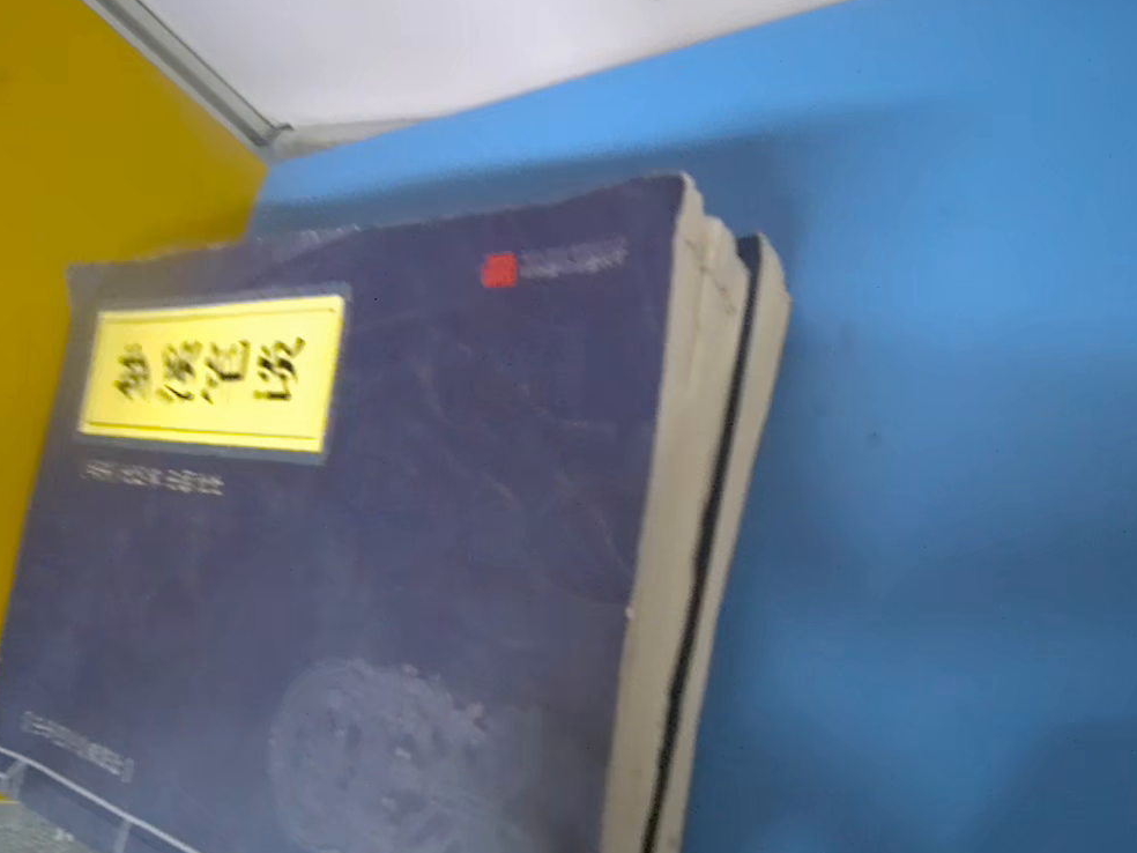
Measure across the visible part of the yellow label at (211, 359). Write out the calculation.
Real size ≈ 3.1 cm
Edges: (205, 445), (216, 305)
Apparent size = √((216 - 205)² + (445 - 305)²) = 140 px
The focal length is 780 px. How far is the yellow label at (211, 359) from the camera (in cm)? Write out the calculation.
Depth = focal length × real size / apparent size = 780 × 3.1 / 140 = 17.3 cm
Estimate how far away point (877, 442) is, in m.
0.137
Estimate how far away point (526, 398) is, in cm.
12.6
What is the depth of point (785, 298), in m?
0.148
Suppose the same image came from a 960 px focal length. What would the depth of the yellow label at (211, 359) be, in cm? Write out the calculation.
Depth = focal length × real size / apparent size = 960 × 3.1 / 140 = 21.3 cm
